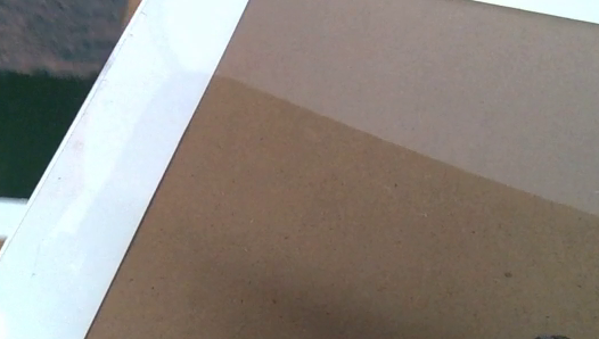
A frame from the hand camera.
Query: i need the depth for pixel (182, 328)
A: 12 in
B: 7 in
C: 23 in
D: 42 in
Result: B: 7 in
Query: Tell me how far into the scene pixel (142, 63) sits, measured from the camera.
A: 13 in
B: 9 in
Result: B: 9 in
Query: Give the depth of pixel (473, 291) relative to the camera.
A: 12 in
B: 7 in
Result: B: 7 in
